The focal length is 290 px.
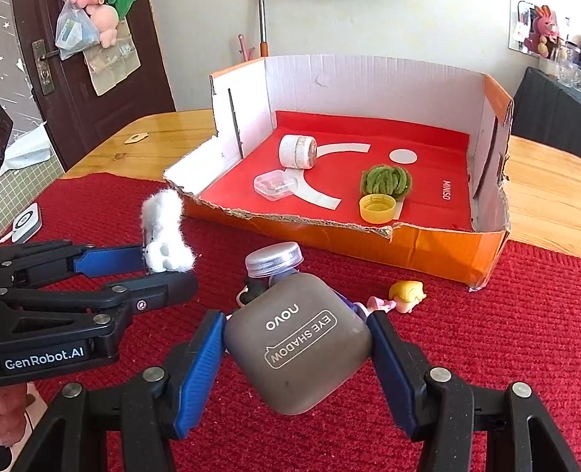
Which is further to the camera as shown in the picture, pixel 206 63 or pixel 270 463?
pixel 206 63

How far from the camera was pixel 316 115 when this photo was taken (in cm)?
36.2

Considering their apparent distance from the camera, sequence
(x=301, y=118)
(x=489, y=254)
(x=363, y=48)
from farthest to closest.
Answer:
(x=363, y=48) → (x=301, y=118) → (x=489, y=254)

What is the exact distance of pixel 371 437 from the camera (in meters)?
0.124

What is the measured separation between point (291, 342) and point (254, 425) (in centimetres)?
7.7

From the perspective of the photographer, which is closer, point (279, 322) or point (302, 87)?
point (279, 322)

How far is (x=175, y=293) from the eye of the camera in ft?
0.472

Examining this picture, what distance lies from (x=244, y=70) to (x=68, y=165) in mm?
1226

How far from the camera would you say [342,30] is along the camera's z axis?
1.024 metres

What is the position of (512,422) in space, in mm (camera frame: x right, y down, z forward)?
(56, 47, 47)

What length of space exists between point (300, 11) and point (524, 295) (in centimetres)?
133.9

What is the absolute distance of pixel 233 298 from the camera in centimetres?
20.3

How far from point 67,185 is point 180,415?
1.719ft

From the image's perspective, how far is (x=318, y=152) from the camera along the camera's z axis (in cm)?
33.8

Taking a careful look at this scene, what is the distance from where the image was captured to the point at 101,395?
0.210 feet

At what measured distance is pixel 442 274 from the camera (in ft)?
0.609

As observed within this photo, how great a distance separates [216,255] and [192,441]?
14.7cm

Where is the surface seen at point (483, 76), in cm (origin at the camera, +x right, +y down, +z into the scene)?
(20.7, -17.3, 23.3)

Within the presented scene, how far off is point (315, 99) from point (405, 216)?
0.684 ft

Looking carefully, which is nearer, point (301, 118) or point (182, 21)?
point (301, 118)

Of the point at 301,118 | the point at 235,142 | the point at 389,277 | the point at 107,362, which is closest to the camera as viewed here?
the point at 107,362

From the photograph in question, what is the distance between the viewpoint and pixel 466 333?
15.7 centimetres

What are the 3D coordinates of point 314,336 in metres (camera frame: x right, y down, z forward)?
(0.009, 0.037, 0.104)
